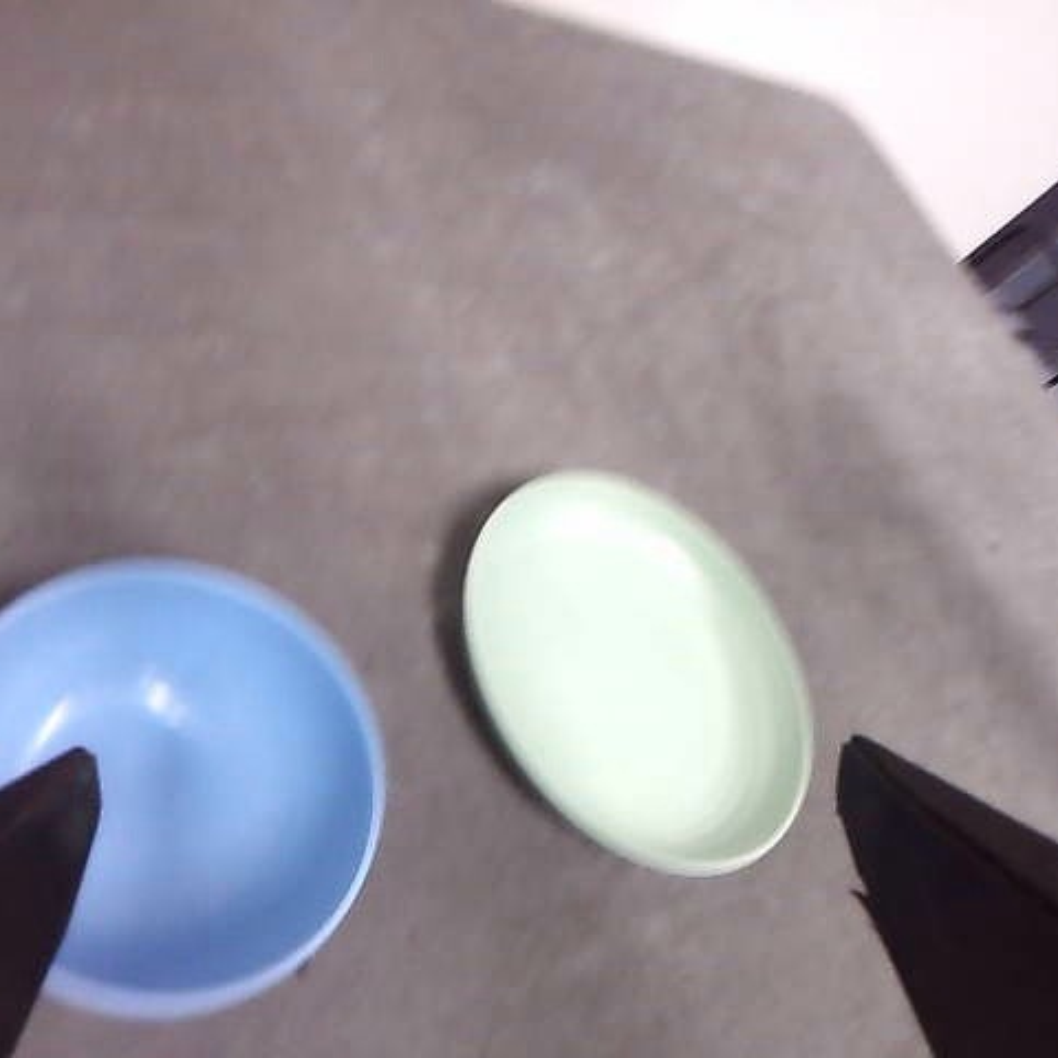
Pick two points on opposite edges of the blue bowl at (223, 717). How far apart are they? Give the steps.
Real span ≈ 14.0 cm
Edge pixels: (22, 598), (300, 962)
Apparent span = √((300 − 22)² + (962 − 598)²) = 458 px
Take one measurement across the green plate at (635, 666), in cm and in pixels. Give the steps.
Real span ≈ 19.9 cm
Edge pixels: (516, 490), (759, 855)
Apparent span = √((759 − 516)² + (855 − 490)²) = 438 px
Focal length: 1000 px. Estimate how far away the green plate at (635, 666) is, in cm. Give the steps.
Depth = focal length × real span / apparent span = 1000 × 19.9 / 438 = 45.4 cm
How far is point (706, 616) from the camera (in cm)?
53.3
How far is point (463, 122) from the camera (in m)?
0.675
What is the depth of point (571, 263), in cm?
65.7
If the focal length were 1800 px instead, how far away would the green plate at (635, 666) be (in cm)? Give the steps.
Depth = focal length × real span / apparent span = 1800 × 19.9 / 438 = 81.8 cm
